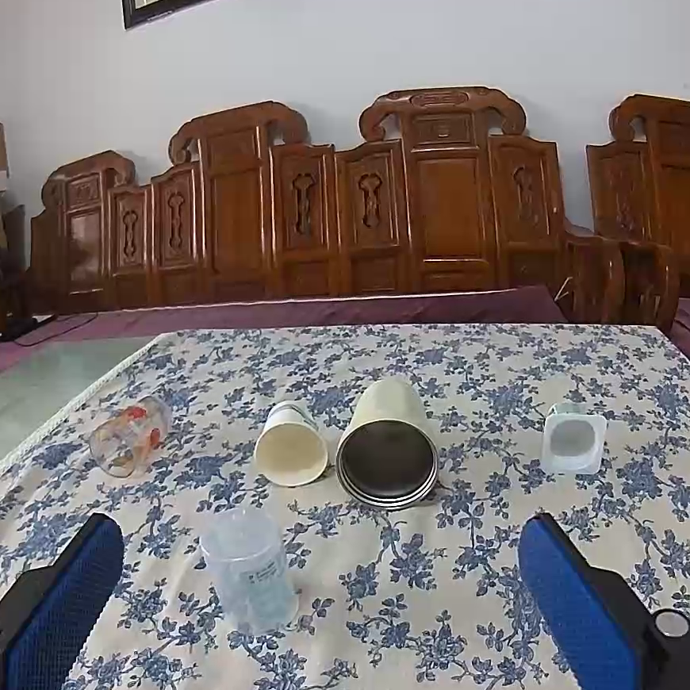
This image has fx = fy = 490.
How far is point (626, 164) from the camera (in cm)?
118.3
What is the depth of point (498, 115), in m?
1.27
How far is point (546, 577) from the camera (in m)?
0.10
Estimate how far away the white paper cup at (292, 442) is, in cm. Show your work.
True span: about 7.2 cm
Edges: (254, 463), (318, 430)
Apparent span = sqrt((318 - 254)^2 + (463 - 430)^2) = 72 px
Depth = focal length * true span / apparent span = 490 * 7.2 / 72 = 49.0 cm
